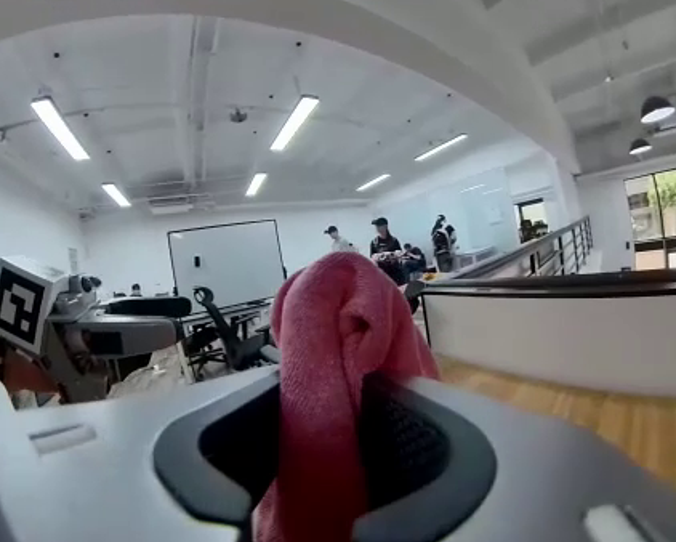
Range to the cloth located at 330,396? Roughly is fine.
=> 8 centimetres.
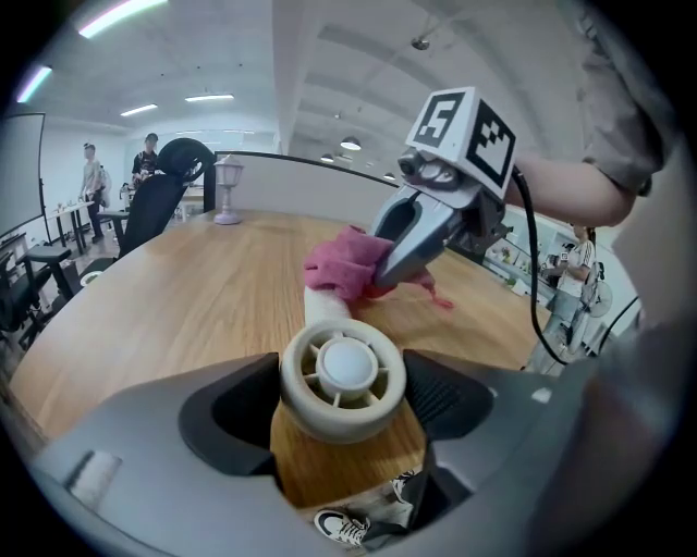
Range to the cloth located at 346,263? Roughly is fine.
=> 15 centimetres.
